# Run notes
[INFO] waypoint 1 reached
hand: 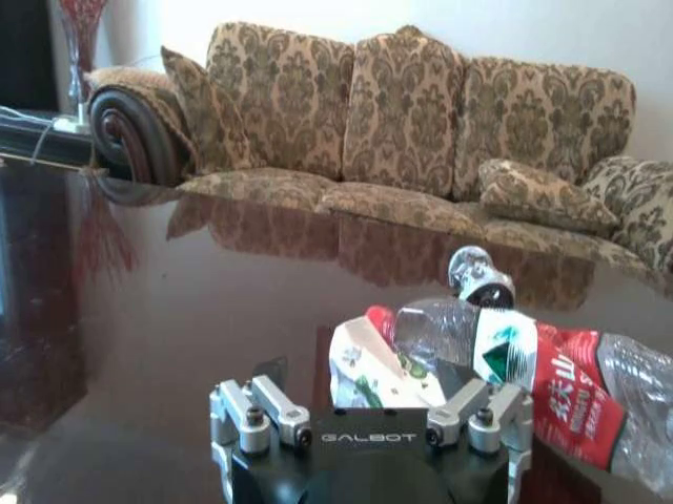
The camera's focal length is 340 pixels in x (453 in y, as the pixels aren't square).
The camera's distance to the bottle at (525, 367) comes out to 252 mm.
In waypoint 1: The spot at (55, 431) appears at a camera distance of 221 mm.
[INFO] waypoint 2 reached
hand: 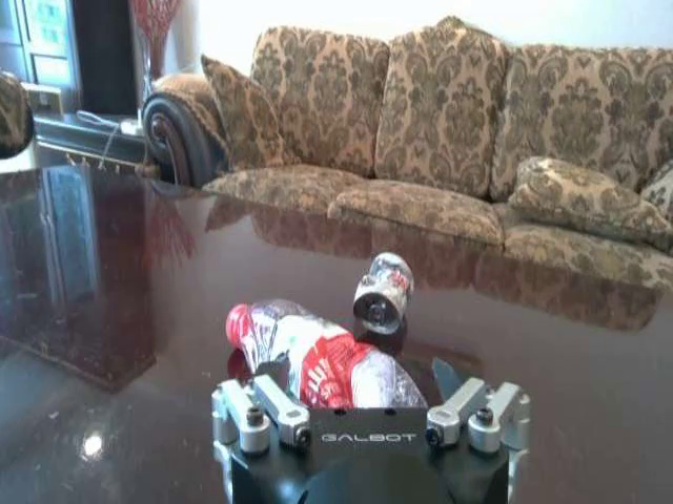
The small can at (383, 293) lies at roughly 394 mm from the camera.
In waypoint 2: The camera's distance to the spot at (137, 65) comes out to 2470 mm.
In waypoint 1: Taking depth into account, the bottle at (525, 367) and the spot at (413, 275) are 304 mm apart.
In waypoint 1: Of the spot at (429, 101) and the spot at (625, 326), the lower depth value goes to the spot at (625, 326).
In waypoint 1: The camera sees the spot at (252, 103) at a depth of 1689 mm.
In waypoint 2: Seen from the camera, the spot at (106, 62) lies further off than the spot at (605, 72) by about 902 mm.
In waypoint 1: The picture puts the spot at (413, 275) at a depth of 552 mm.
